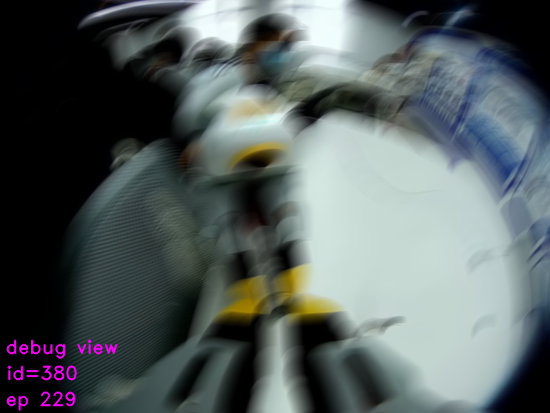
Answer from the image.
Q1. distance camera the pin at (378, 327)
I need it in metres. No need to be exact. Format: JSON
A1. {"result_m": 0.15}

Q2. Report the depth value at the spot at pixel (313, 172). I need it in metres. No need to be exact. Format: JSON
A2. {"result_m": 0.36}

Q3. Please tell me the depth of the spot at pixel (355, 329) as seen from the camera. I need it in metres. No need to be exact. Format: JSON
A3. {"result_m": 0.19}

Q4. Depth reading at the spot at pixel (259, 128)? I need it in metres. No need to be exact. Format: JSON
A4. {"result_m": 0.10}

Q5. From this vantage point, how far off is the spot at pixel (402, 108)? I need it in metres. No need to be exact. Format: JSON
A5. {"result_m": 1.55}

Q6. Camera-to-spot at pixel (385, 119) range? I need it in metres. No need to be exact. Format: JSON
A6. {"result_m": 1.58}

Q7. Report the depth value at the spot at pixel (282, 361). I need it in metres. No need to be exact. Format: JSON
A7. {"result_m": 0.16}

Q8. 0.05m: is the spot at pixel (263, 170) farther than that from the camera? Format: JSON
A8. {"result": true}

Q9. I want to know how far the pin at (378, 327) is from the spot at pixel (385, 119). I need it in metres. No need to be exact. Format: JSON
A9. {"result_m": 2.13}

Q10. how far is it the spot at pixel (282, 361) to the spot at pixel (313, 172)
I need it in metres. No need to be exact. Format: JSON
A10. {"result_m": 0.33}

